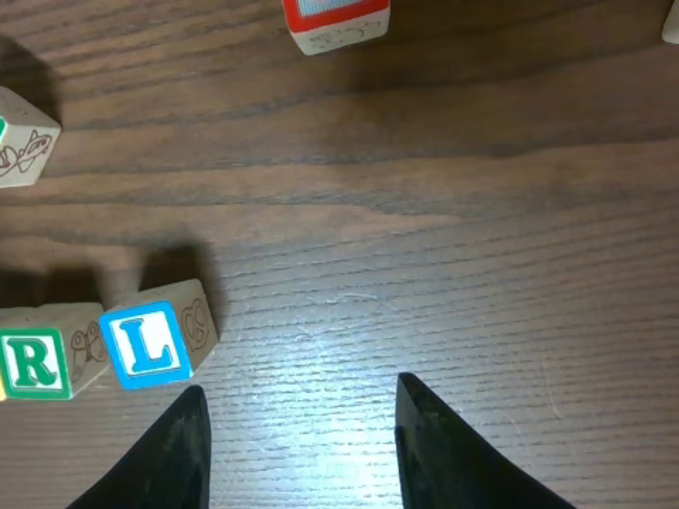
The cropped cube at column 330, row 23 — left of the gripper or not?
A: Yes B: No

B: No

How far ahead along the tool axis is the cropped cube at column 330, row 23 from the TCP?
A: 3 in B: 2 in

A: 3 in

Compute the up-down displacement of the cropped cube at column 330, row 23 from the gripper's pointing axis in the tool frame.
A: up: 3 in B: down: 3 in

A: up: 3 in

